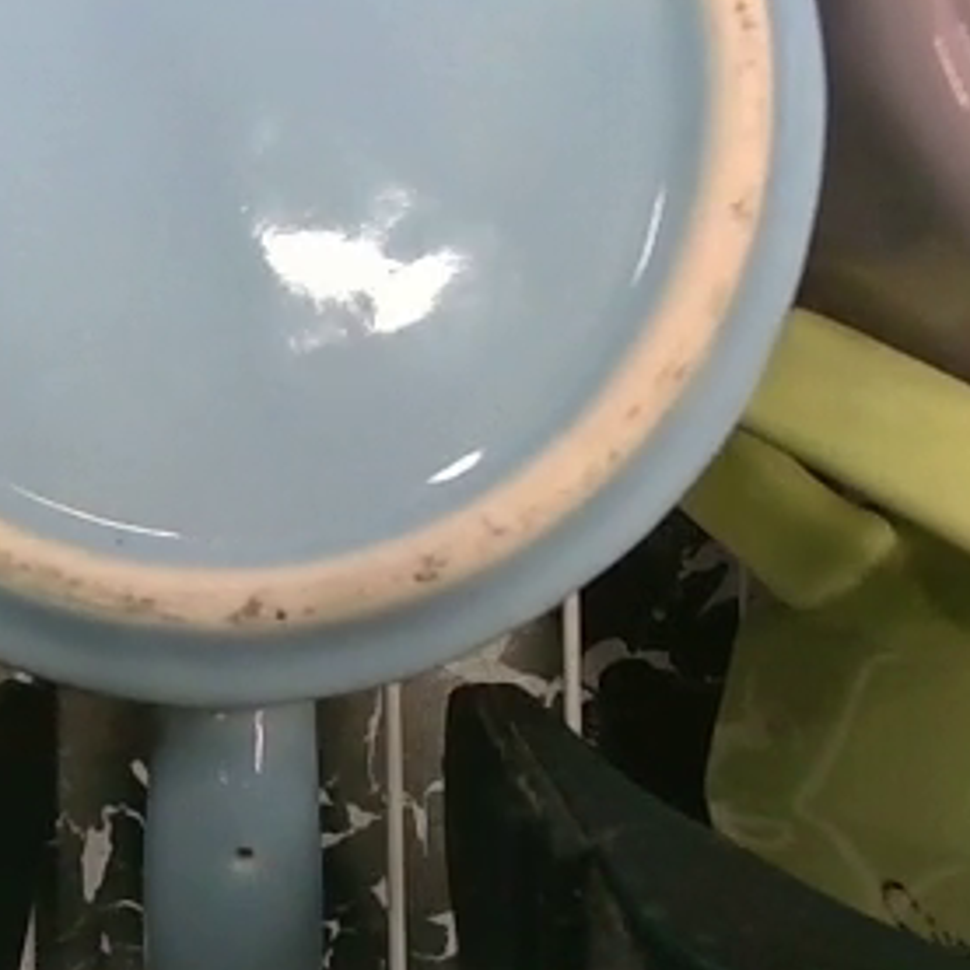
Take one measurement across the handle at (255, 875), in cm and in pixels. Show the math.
Real size ≈ 1.6 cm
Edge pixels: (144, 879), (319, 873)
Size in pixels = sqrt((319 - 144)^2 + (879 - 873)^2) = 175 px
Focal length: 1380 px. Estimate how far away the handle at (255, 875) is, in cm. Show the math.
Depth = focal length * real size / size in pixels = 1380 * 1.6 / 175 = 12.6 cm
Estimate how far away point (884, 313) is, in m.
0.136
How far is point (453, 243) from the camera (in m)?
0.110
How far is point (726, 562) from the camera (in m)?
0.244
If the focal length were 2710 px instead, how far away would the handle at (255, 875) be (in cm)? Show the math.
Depth = focal length * real size / size in pixels = 2710 * 1.6 / 175 = 24.8 cm
